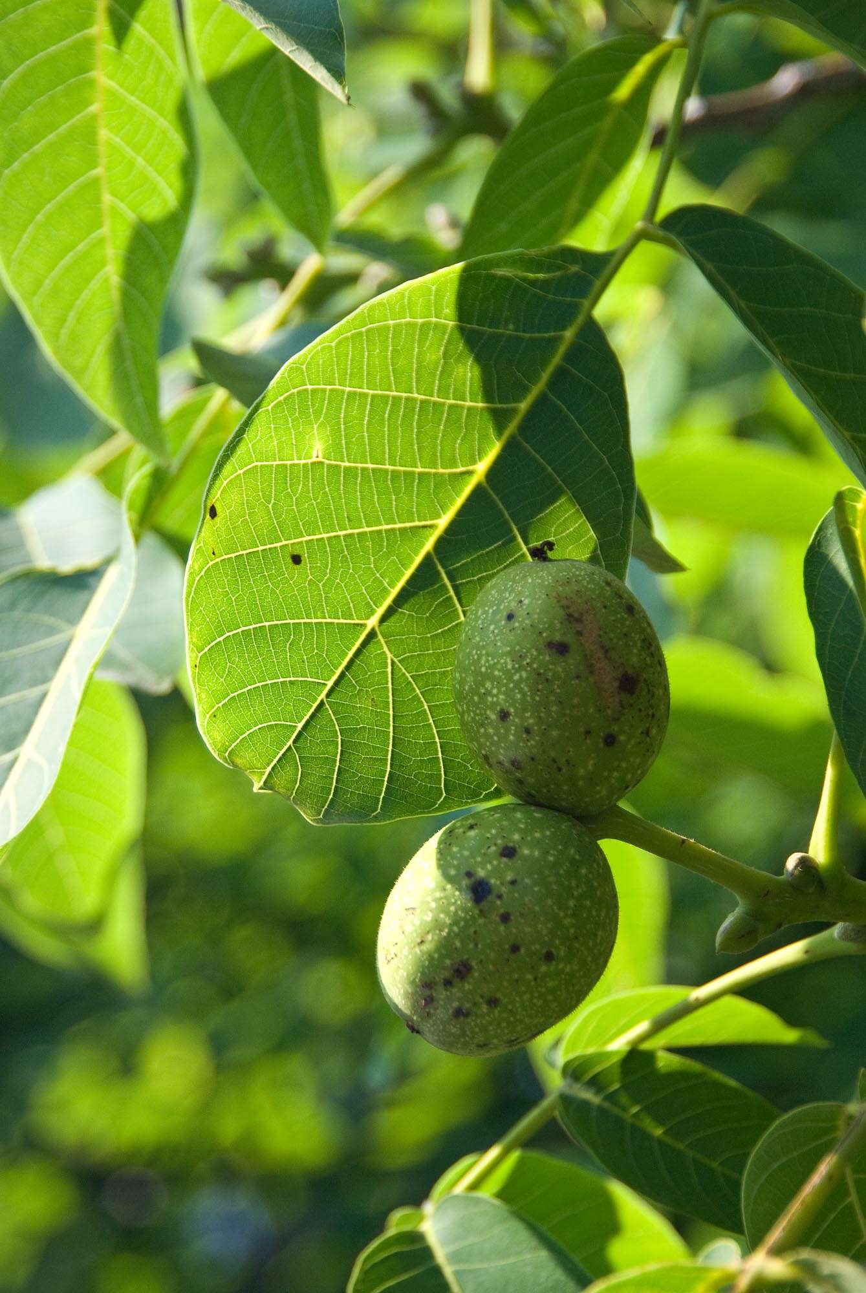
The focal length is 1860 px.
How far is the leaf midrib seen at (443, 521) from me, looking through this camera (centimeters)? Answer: 36.0 centimeters
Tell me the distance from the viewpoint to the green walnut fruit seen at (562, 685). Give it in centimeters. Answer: 33.0 centimeters
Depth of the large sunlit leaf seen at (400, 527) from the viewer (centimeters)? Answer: 35.8 centimeters
